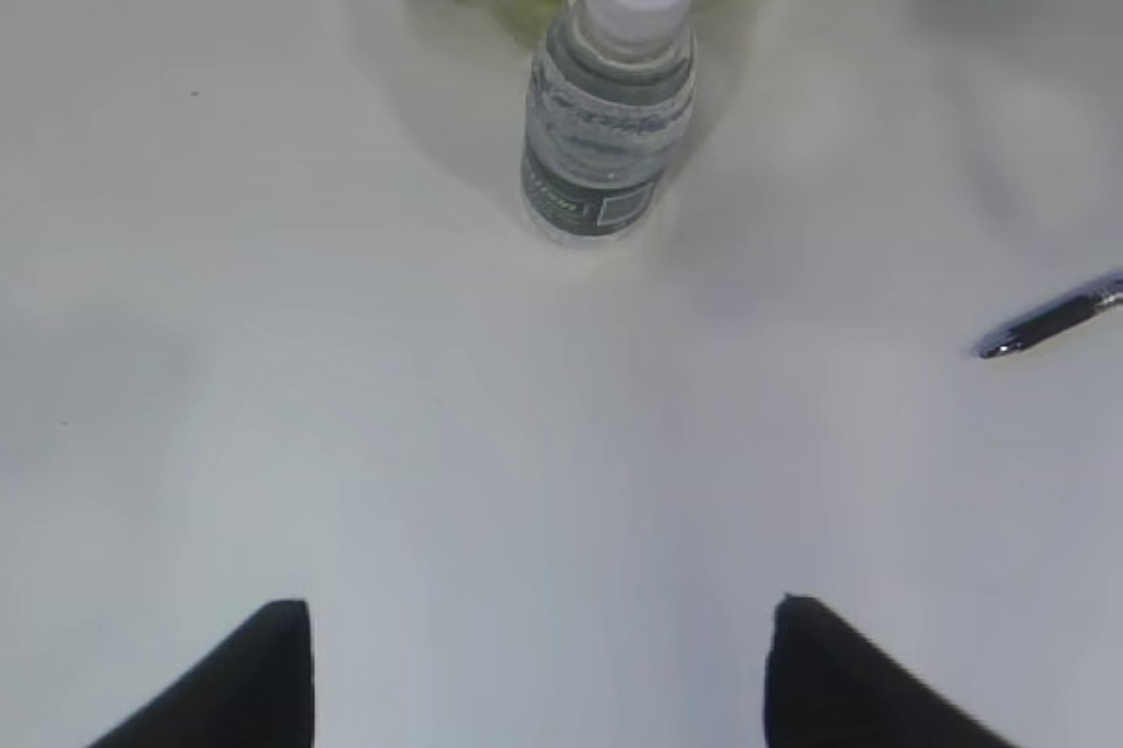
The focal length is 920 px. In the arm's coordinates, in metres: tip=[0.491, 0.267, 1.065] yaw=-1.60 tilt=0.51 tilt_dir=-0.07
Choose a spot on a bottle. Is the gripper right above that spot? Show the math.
Bottle: pixel (615, 65)
Going straight down, the gripper lands at: (512, 588)
Error right in the image ≈ 0.028 m
Error up in the image ≈ 0.165 m
Image right, in the arm's axes = (cos(yaw), sin(yaw)) = (cos(-1.60), sin(-1.60)) = (-0.029, -1.000)
Image up, in the arm's axes = (-sin(yaw), cos(yaw)) = (1.000, -0.029)
Move = error right * image right + error up * image up = 0.028 * (-0.029, -1.000) + 0.165 * (1.000, -0.029) = (0.164, -0.033) m
New position = tip + move = (0.491, 0.267) + (0.164, -0.033) = (0.655, 0.234) m
Distance to move = sqrt(0.164^2 + (-0.033)^2) = 0.167 m
Lined up (within 0.02 m)? 0.167 >= 0.02, so no
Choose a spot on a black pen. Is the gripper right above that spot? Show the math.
Black pen: pixel (1044, 321)
Going straight down, the gripper lands at: (512, 588)
Error right in the image ≈ 0.240 m
Error up in the image ≈ 0.122 m
Image right, in the arm's axes = (cos(yaw), sin(yaw)) = (cos(-1.60), sin(-1.60)) = (-0.029, -1.000)
Image up, in the arm's axes = (-sin(yaw), cos(yaw)) = (1.000, -0.029)
Move = error right * image right + error up * image up = 0.240 * (-0.029, -1.000) + 0.122 * (1.000, -0.029) = (0.115, -0.244) m
New position = tip + move = (0.491, 0.267) + (0.115, -0.244) = (0.606, 0.023) m
Distance to move = sqrt(0.115^2 + (-0.244)^2) = 0.270 m
Lined up (within 0.02 m)? 0.270 >= 0.02, so no
